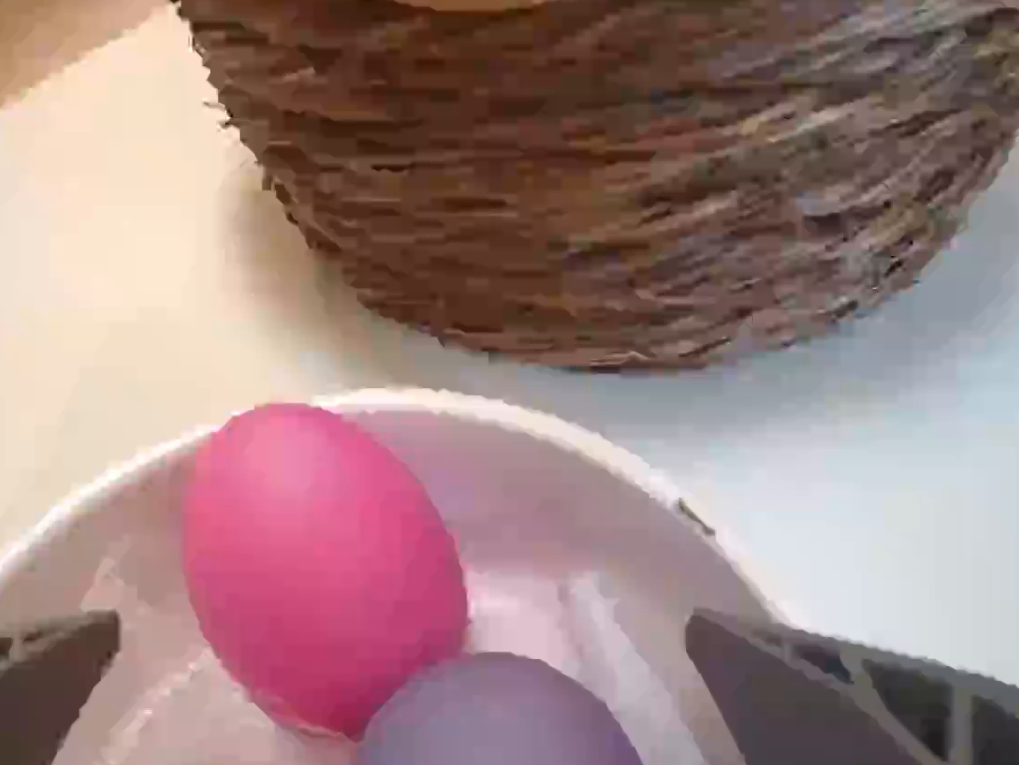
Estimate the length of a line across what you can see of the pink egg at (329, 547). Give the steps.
Actual size: about 3.9 cm
Edges: (211, 645), (416, 476)
Size in pixels = sqrt((416 - 211)^2 + (645 - 476)^2) = 266 px
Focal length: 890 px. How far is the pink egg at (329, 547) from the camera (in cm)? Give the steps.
Distance = focal length * actual size / size in pixels = 890 * 3.9 / 266 = 13.0 cm
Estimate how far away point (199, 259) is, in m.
0.264
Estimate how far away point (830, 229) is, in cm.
16.9
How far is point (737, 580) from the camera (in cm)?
12.3
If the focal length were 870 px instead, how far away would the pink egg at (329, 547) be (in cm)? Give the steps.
Distance = focal length * actual size / size in pixels = 870 * 3.9 / 266 = 12.8 cm
